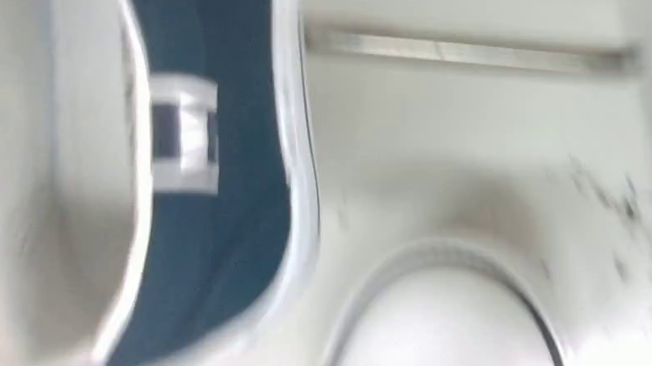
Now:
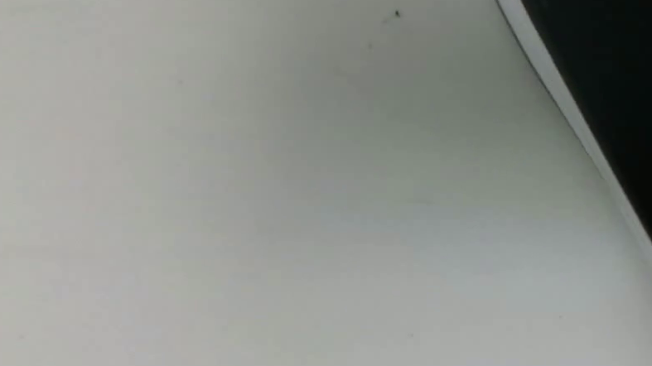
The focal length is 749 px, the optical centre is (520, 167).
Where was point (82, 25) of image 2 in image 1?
out of view
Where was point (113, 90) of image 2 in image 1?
out of view
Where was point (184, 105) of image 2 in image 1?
out of view
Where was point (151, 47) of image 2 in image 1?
out of view
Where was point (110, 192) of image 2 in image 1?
out of view
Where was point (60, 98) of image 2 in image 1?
out of view
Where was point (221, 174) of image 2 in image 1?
out of view
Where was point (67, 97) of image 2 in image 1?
out of view
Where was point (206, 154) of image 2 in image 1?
out of view
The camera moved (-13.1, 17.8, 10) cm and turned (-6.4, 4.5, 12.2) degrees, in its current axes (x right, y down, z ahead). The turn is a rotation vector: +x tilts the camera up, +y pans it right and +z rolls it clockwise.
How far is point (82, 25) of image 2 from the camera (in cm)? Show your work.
Same point in image 1: out of view, so can't triangulate
Depth by eye: about 16.5 cm
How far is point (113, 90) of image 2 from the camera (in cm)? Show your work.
Same point in image 1: out of view, so can't triangulate
Depth by eye: about 16.5 cm
